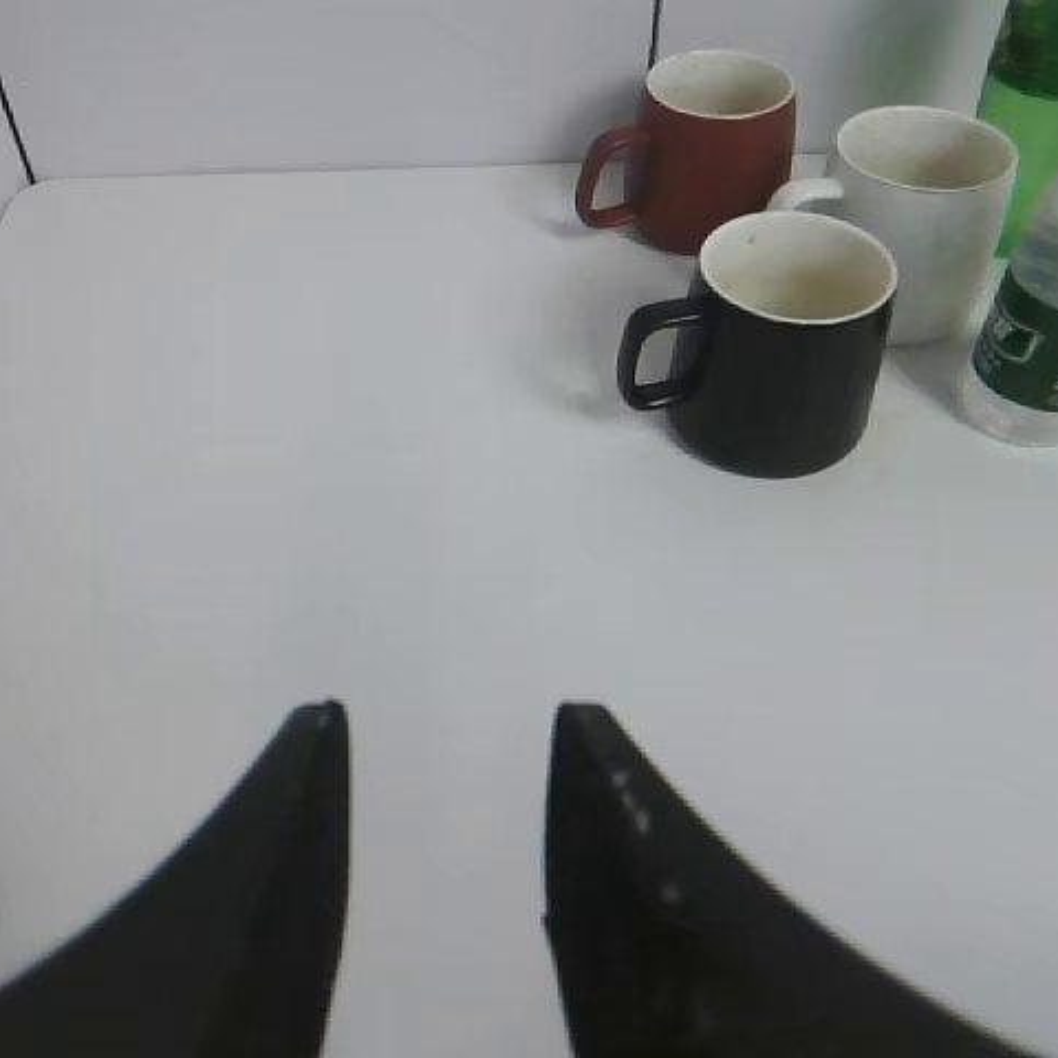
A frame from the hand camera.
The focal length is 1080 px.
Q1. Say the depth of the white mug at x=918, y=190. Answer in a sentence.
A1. The image puts the white mug at x=918, y=190 at a depth of 49.7 cm.

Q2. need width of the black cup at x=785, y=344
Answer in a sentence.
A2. The physical width of the black cup at x=785, y=344 comes out to 10.3 cm.

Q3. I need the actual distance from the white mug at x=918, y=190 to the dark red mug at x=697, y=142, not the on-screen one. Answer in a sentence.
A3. The distance from the white mug at x=918, y=190 to the dark red mug at x=697, y=142 is 11.5 cm.

